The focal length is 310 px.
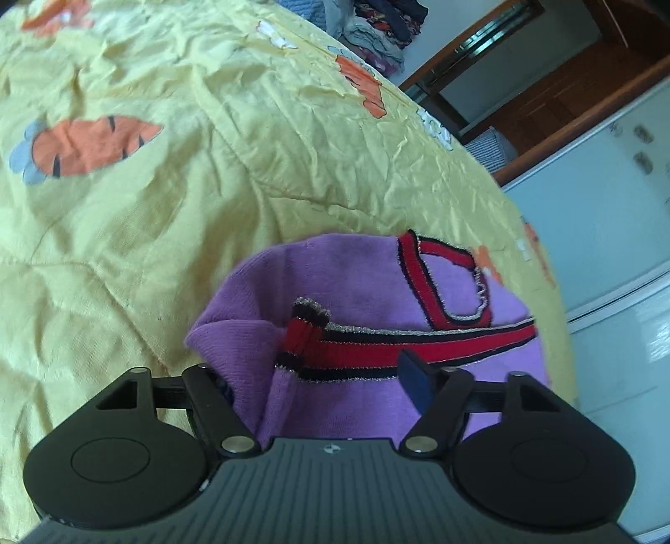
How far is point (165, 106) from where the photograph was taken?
166mm

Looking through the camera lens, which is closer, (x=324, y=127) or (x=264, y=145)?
(x=264, y=145)

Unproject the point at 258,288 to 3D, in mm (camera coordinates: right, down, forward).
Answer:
(-35, 3, 150)

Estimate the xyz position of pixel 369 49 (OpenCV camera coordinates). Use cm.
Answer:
(22.9, -135.5, 145.5)

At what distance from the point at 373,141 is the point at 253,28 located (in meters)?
0.213

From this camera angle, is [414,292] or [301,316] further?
[414,292]

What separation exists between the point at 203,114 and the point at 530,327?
0.460 meters

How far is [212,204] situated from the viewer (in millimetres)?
165

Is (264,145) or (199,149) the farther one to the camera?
(264,145)

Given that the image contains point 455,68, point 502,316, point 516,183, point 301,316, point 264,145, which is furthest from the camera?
point 455,68

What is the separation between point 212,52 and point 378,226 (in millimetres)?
222

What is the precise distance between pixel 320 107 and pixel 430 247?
182 millimetres

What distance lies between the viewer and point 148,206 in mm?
140

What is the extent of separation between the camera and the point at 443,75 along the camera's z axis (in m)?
3.180

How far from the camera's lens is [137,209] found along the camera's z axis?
13.5cm

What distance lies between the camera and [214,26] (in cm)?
23.6

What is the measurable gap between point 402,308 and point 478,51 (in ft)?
13.776

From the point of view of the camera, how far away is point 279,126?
0.754ft

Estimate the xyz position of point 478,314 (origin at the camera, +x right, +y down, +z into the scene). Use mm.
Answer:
(156, 35, 304)

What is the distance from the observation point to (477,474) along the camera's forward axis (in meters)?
0.046

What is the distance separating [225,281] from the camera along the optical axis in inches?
5.52

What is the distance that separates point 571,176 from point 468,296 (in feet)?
4.144

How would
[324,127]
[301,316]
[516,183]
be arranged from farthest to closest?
[516,183], [324,127], [301,316]
